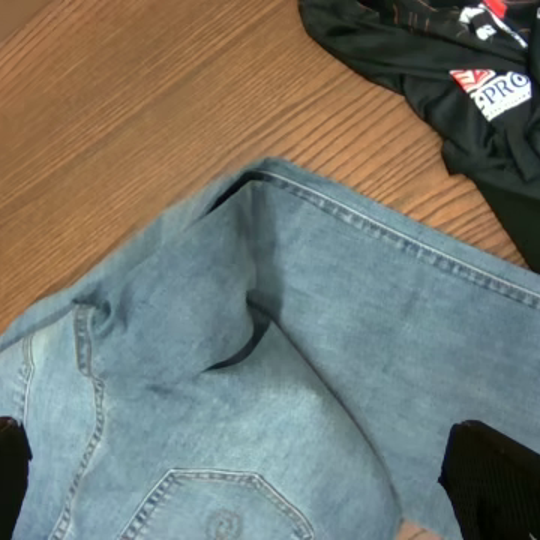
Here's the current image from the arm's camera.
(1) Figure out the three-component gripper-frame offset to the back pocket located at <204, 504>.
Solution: left by 0.025 m; down by 0.245 m; forward by 0.189 m
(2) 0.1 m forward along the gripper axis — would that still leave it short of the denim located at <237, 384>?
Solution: yes
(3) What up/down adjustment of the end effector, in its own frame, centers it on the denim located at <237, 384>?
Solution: down by 0.167 m
